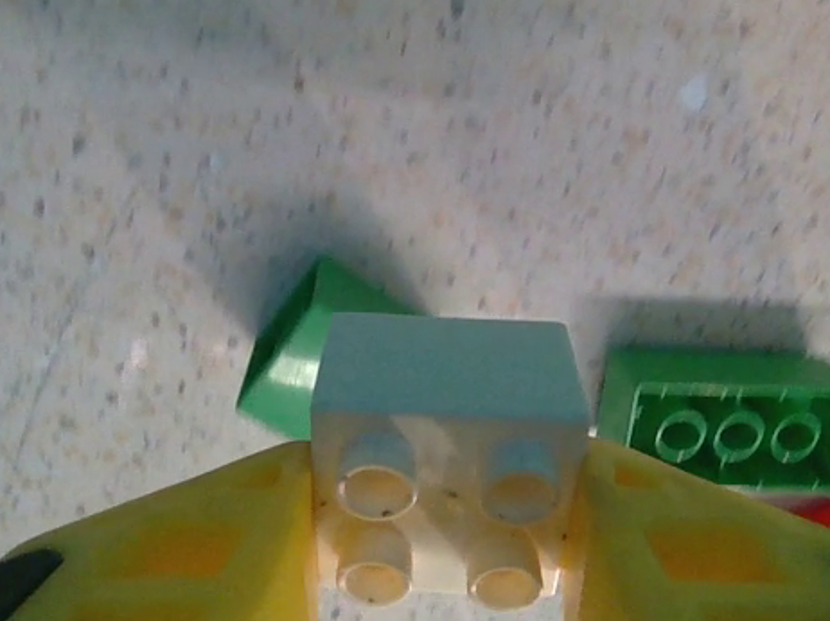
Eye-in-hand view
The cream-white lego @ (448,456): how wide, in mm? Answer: 31
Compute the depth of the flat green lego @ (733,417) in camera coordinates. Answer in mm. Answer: 179
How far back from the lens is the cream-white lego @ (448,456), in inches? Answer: 3.3
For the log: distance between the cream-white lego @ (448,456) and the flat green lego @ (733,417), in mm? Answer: 123
